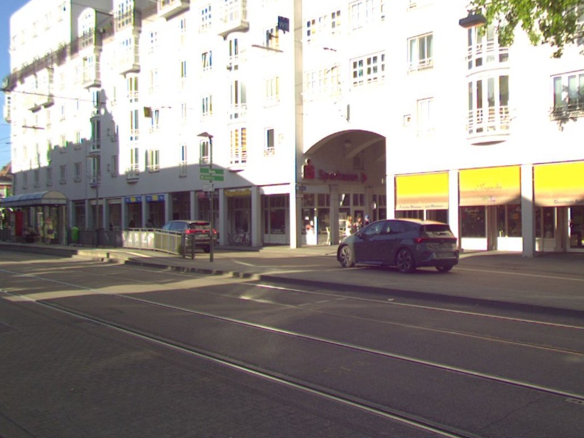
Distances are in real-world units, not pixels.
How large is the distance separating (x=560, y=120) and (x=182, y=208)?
3142cm

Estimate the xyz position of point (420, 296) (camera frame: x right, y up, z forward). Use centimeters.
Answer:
(251, -147, 1081)

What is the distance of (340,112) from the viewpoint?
28.6 metres

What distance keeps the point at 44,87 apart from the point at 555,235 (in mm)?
49431

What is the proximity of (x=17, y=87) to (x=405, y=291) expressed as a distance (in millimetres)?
62356

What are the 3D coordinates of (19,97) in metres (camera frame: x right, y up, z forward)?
(-28.04, 12.27, 63.64)

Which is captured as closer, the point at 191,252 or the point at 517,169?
the point at 517,169

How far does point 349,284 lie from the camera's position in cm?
1271

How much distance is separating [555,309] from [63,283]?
42.4ft

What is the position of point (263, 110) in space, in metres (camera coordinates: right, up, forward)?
(-1.52, 5.93, 32.31)

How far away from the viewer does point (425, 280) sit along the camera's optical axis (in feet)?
45.6

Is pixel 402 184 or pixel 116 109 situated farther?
pixel 116 109

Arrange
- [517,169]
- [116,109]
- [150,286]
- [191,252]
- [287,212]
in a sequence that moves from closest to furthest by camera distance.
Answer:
1. [150,286]
2. [517,169]
3. [191,252]
4. [287,212]
5. [116,109]

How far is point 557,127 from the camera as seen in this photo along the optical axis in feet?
63.2

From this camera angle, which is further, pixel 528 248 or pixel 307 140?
pixel 307 140

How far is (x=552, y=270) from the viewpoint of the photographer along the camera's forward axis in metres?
17.1

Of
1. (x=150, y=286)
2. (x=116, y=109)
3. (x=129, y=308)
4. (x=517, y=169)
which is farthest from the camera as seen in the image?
(x=116, y=109)

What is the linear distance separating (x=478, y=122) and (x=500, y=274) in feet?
24.6

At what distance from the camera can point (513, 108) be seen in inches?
808

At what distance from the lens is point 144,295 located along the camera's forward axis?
1287 centimetres

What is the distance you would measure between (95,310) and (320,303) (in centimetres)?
408

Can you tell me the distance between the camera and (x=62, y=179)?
181 feet

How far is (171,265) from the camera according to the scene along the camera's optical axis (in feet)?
68.2
